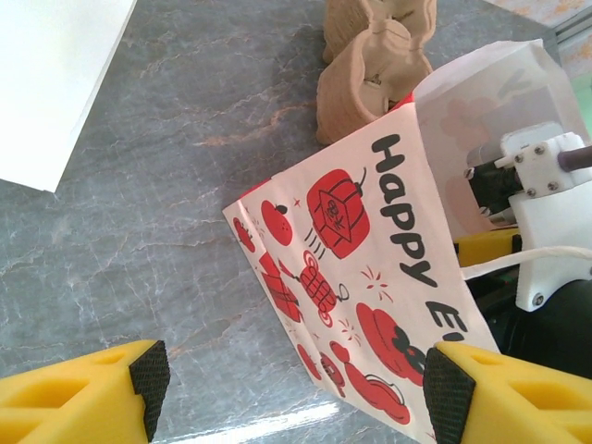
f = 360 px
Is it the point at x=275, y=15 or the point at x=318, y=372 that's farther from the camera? the point at x=275, y=15
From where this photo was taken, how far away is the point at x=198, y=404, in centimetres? 33.5 cm
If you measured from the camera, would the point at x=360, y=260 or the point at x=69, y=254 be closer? the point at x=360, y=260
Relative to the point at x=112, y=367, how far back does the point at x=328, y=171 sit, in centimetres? 11.1 cm
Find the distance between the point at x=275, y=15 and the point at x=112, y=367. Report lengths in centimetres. 45.7 cm
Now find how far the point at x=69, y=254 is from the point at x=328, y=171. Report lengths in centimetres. 24.6 cm
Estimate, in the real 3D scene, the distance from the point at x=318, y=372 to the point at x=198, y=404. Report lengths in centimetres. 11.5 cm
